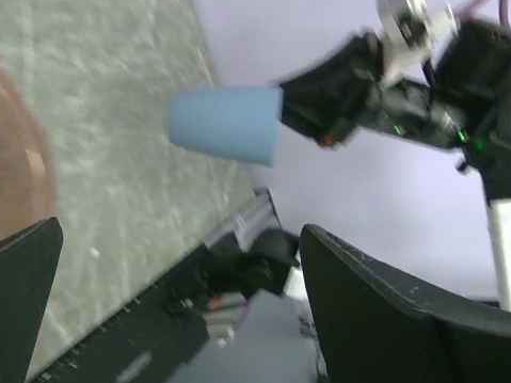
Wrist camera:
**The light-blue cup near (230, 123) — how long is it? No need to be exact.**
104 millimetres, roughly.

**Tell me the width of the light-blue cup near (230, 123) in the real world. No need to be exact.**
It's about 66 millimetres across.

